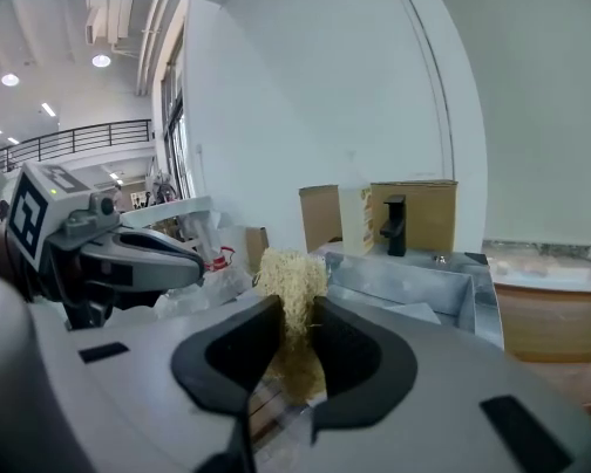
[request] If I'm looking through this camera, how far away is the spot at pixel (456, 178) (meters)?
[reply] Around 0.371m.
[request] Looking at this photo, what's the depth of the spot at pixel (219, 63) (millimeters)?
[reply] Around 954mm.
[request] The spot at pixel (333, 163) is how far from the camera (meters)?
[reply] Around 0.655m.
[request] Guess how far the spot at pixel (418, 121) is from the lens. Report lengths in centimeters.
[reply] Around 39.9cm.
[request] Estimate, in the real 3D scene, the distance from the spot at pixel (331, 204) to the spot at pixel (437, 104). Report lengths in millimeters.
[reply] Around 510mm.
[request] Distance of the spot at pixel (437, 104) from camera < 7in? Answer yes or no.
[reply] No.
